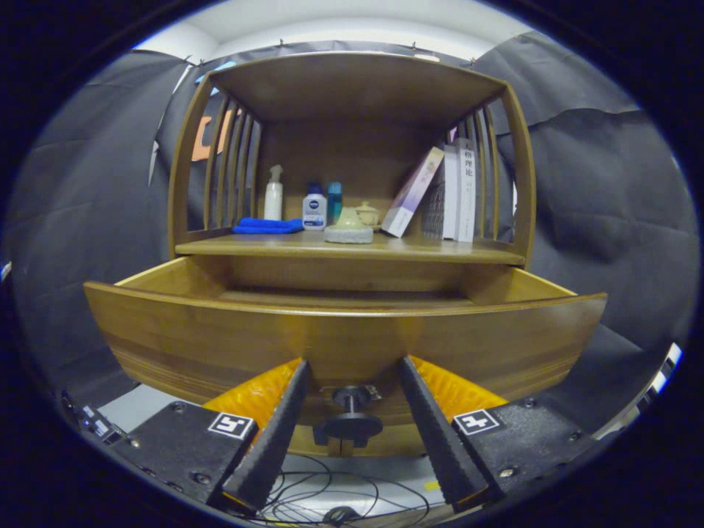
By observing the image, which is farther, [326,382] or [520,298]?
[520,298]

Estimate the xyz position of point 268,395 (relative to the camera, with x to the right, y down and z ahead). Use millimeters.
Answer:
(-41, 73, 92)

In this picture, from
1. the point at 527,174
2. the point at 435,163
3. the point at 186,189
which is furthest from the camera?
the point at 435,163

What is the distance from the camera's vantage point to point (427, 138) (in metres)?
0.556

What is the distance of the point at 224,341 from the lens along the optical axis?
0.424 ft

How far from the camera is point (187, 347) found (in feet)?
0.428

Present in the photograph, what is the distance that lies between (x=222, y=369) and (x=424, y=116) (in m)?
0.675

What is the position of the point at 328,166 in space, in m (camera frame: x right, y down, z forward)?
(-0.062, -0.301, 0.582)

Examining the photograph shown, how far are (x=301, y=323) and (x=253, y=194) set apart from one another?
0.572 metres

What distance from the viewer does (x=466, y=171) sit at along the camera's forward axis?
0.415m

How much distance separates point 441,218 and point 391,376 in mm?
413

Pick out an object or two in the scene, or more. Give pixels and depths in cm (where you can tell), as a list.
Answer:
- white pump bottle (273, 194): 55.3 cm
- countertop (435, 251): 30.6 cm
- dark round knob (350, 422)
- folded blue cloth (267, 226): 47.9 cm
- stone coaster (348, 227): 33.5 cm

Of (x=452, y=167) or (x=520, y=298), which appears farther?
(x=452, y=167)

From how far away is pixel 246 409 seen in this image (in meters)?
0.076

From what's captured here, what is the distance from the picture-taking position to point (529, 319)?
0.132 meters

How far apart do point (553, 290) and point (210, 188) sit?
0.560 meters

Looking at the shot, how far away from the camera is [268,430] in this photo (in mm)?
63

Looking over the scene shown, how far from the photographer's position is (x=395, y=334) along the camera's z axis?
0.428 feet
